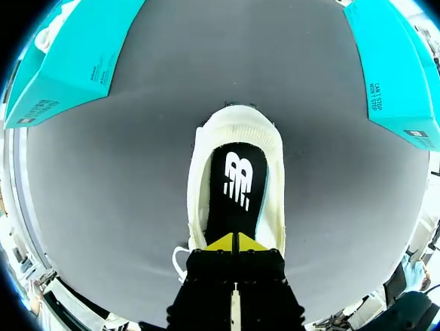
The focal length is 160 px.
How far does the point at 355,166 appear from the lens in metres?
0.191

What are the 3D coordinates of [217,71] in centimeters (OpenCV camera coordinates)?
(-0.6, -11.8, 17.7)

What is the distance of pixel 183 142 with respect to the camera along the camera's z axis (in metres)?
0.191

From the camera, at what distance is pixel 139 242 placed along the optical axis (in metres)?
0.214

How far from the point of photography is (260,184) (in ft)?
0.495

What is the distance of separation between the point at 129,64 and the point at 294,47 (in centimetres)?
24.5

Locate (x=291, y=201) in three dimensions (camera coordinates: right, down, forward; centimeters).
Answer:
(9.9, 4.9, 20.1)

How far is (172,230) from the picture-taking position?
0.686 feet

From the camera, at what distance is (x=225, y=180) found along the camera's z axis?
160 millimetres

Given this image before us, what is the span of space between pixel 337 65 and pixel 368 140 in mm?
142

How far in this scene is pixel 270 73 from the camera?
0.575 ft

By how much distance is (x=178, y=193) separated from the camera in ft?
0.657

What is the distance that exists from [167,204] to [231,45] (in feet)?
0.762

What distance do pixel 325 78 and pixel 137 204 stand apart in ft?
1.101

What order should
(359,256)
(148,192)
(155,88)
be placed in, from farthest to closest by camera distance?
(359,256), (148,192), (155,88)

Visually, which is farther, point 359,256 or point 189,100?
point 359,256

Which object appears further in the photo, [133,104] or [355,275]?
[355,275]

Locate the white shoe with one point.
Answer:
(238,124)

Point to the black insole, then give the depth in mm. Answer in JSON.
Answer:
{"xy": [236, 188], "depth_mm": 158}
